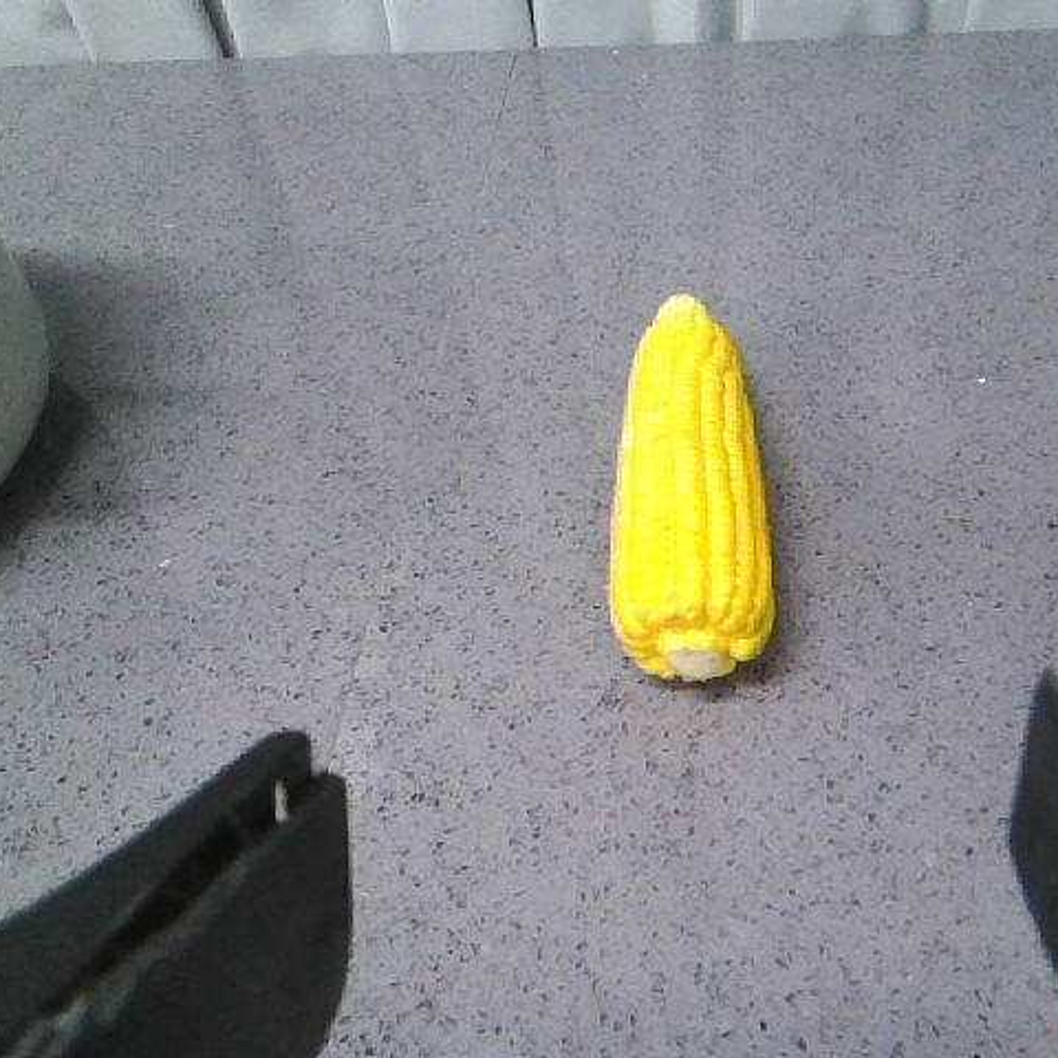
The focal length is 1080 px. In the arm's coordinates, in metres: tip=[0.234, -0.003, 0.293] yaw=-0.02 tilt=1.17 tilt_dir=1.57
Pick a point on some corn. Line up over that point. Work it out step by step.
Corn: at (691, 549)
Spot straight below the gripper: below the picture
Offset right in the picture: about 0.000 m
Offset up in the picture: about 0.165 m
Picture right, in the arm's axes = (cos(yaw), sin(yaw)) = (cos(-0.02), sin(-0.02)) = (1.000, -0.020)
Picture up, in the arm's axes = (-sin(yaw), cos(yaw)) = (0.020, 1.000)
Move = offset right * picture right + offset up * picture up = 0.000 * (1.000, -0.020) + 0.165 * (0.020, 1.000) = (0.003, 0.165) m
Target = tip + move = (0.234, -0.003) + (0.003, 0.165) = (0.237, 0.162) m
Distance to move = sqrt(0.003^2 + 0.165^2) = 0.165 m
Already lined up (within 0.02 m)? 0.165 >= 0.02, so no
